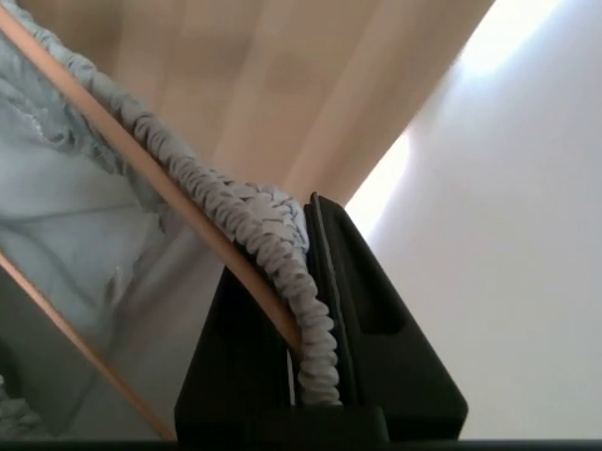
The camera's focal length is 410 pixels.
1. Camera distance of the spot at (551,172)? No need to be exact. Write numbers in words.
Twenty-eight inches
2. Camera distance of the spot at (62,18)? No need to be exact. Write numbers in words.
Eighteen inches
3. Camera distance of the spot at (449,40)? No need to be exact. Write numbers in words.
Thirty inches
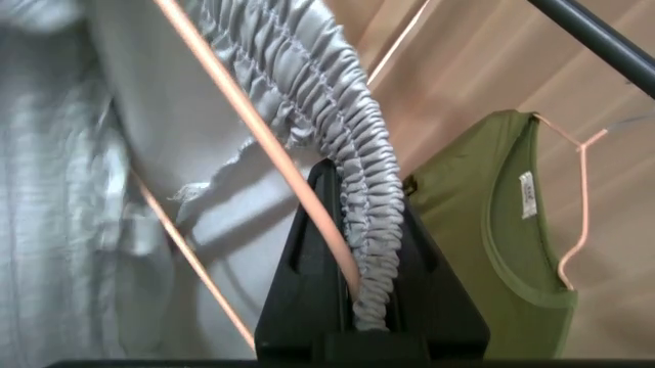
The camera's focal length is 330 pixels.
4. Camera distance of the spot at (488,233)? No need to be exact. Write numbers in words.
Fifteen inches
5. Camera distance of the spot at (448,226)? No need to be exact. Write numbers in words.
Eighteen inches
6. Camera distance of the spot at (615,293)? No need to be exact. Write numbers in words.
Twenty-three inches
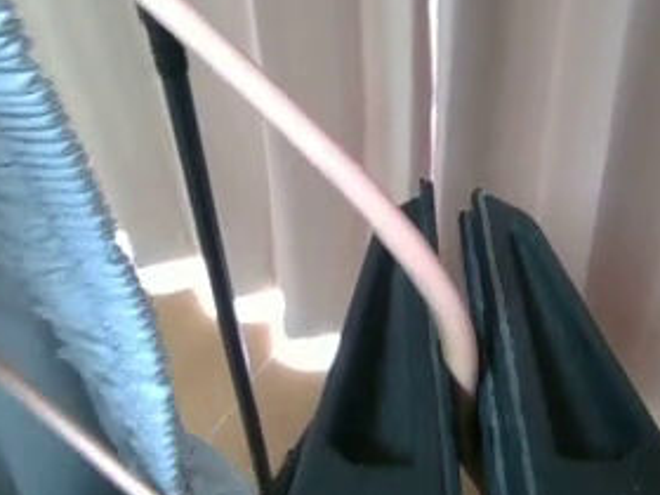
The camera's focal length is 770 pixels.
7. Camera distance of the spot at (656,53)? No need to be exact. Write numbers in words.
Twenty-five inches
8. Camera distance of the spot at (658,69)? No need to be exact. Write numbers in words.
Twenty-six inches
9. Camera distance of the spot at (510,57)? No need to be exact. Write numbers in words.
Twenty-eight inches
